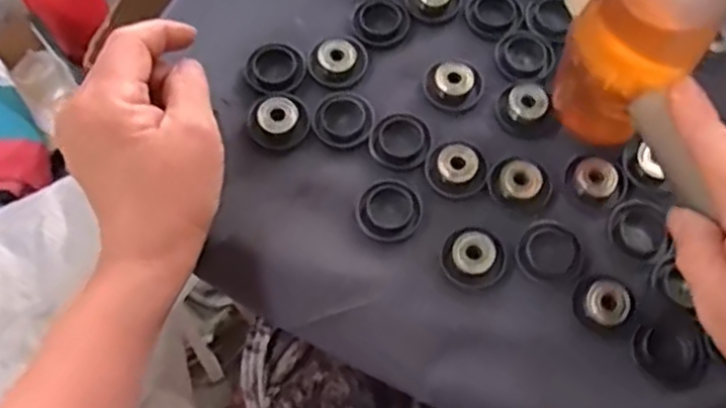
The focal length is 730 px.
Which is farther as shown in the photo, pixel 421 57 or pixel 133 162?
pixel 421 57

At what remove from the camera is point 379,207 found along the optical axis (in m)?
0.381

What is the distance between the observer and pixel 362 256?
1.225 ft

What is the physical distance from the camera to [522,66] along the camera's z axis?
41.1 cm

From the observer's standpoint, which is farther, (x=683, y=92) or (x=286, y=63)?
(x=286, y=63)

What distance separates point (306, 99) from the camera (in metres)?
0.412

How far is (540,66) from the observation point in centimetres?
41.3

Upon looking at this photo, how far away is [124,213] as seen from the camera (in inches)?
13.61

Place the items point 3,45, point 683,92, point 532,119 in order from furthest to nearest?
point 3,45 → point 532,119 → point 683,92

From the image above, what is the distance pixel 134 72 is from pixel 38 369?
5.50 inches

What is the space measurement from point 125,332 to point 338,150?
14.2 centimetres

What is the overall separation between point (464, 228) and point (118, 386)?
18.0cm

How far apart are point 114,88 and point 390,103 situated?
146 millimetres

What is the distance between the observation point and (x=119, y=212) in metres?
0.346

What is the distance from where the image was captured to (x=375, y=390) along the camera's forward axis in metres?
0.423

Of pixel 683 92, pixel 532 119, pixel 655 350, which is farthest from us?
pixel 532 119

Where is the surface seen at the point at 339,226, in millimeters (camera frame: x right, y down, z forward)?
(-12, 12, 379)

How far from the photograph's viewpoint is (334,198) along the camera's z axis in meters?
0.386

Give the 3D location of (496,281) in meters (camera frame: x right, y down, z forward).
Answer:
(0.068, 0.039, 0.363)

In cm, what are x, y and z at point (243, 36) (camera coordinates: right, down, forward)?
(-6.8, -9.6, 41.9)

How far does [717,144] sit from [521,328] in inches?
5.08

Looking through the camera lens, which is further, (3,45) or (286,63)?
(3,45)

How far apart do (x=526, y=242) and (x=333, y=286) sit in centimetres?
10.1
